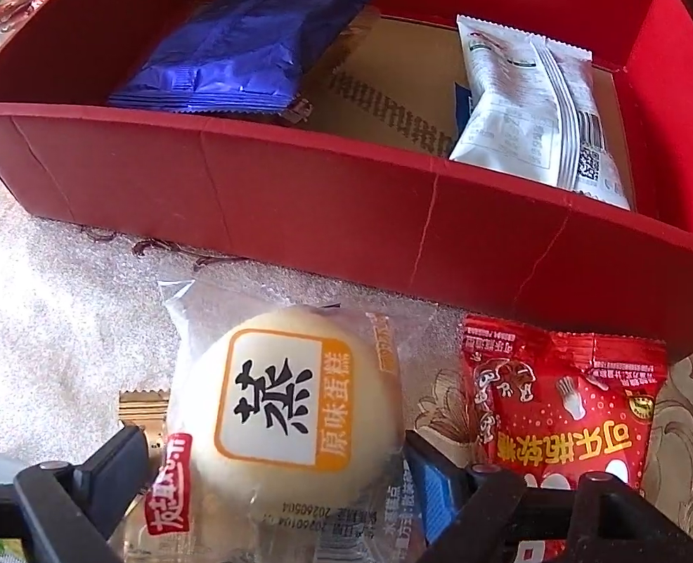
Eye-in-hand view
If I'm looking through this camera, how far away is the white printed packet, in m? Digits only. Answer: 0.17
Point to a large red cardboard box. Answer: (332,202)
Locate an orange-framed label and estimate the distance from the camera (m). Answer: (287,417), 0.11 meters
